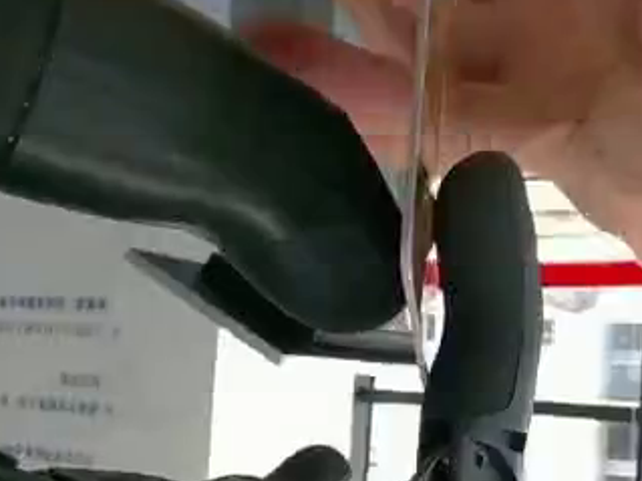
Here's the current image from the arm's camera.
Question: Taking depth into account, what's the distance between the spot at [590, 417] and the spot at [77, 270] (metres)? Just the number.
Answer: 2.14

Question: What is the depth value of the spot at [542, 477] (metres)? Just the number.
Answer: 3.57

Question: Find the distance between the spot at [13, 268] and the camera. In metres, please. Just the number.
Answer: 3.71

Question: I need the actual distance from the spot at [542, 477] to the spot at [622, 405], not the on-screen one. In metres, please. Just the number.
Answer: 0.47

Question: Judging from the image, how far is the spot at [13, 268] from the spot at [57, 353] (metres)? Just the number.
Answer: 0.43

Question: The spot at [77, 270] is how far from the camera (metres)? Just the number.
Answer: 3.54

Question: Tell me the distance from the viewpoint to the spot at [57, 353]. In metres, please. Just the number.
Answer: 3.51

